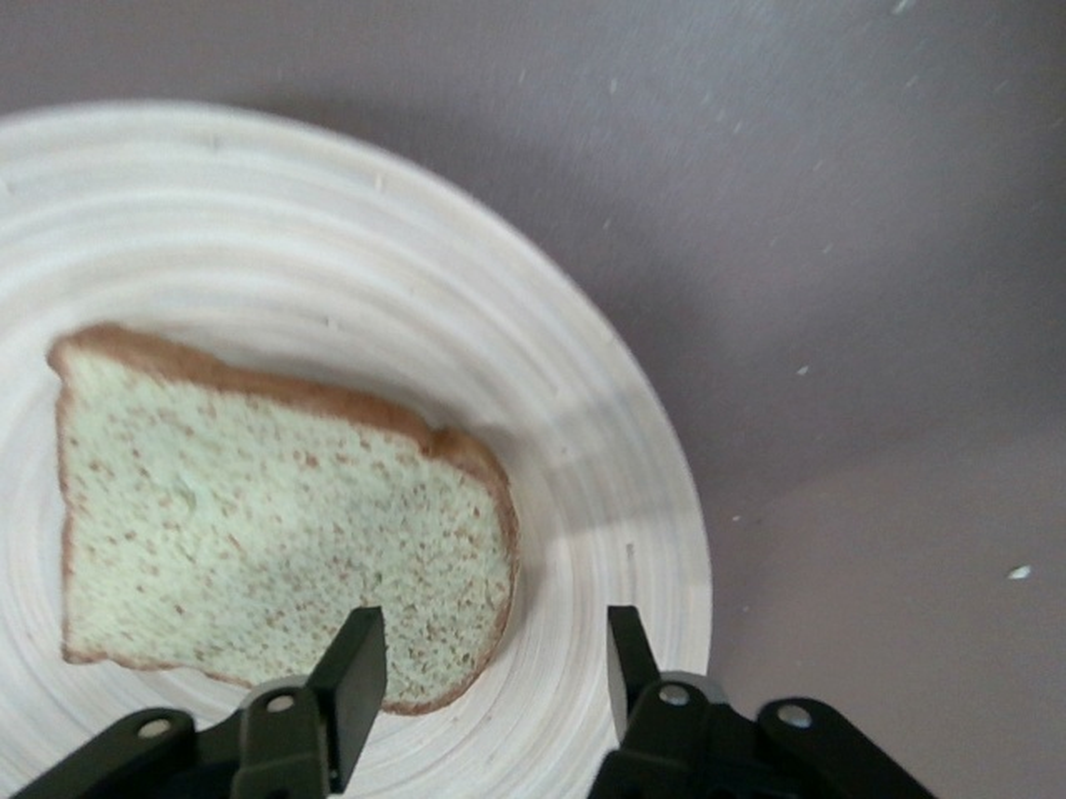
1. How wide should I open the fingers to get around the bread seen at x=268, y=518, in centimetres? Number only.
13.9
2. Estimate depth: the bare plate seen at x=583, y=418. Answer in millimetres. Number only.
179
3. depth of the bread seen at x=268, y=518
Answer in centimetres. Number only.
19.3
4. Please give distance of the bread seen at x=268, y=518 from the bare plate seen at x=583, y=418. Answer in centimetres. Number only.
9.9
